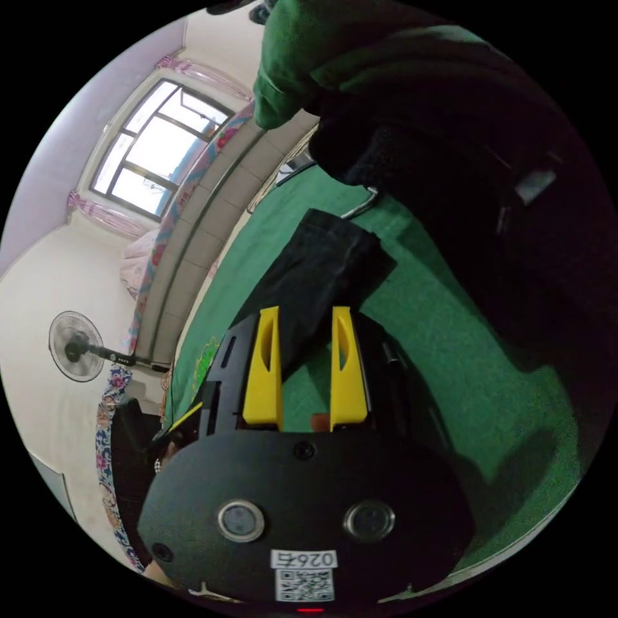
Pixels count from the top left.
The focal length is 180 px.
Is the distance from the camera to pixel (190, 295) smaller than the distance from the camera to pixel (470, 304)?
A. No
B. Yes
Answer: A
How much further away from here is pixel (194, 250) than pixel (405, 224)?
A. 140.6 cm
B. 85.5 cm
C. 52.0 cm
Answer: B
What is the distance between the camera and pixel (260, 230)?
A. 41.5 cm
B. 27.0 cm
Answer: A
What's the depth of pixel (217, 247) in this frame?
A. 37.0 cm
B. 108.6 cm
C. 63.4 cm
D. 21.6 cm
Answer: B
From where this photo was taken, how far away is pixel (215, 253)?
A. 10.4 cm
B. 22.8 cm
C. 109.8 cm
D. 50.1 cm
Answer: C
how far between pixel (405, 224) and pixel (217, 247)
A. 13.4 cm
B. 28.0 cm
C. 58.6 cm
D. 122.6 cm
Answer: D
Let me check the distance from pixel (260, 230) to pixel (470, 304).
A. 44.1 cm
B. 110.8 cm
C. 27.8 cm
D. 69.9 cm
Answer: A
